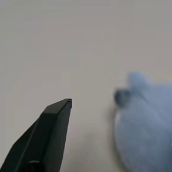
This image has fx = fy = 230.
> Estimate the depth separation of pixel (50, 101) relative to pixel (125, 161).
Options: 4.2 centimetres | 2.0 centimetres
4.2 centimetres
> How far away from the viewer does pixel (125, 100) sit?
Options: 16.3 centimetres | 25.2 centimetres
25.2 centimetres
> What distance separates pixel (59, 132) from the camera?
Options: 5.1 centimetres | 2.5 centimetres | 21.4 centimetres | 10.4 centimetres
10.4 centimetres
